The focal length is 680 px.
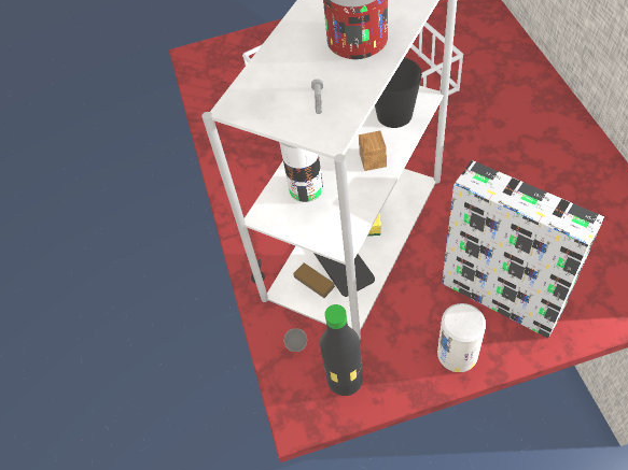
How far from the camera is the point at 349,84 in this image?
2.793 ft

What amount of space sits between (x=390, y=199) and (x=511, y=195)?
0.387 meters

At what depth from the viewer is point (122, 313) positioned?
2.097 m

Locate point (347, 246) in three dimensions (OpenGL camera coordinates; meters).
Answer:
(0.046, -0.016, -0.926)

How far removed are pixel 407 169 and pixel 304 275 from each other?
327 mm

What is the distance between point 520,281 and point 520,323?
4.87 inches

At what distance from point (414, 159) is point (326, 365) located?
0.528 meters

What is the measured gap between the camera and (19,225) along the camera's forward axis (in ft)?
7.660

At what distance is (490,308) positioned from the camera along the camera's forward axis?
1.177 meters

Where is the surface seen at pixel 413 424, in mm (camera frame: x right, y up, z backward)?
(265, -506, -1818)

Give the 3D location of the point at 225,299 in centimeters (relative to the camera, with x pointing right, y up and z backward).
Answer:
(-27.2, -19.9, -209.0)

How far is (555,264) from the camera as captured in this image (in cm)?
97.8

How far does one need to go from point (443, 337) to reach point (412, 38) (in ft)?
1.490

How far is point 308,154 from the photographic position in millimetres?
957

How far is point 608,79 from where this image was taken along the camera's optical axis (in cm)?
130.9

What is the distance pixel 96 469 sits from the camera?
182.8cm

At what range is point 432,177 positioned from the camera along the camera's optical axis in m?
1.346
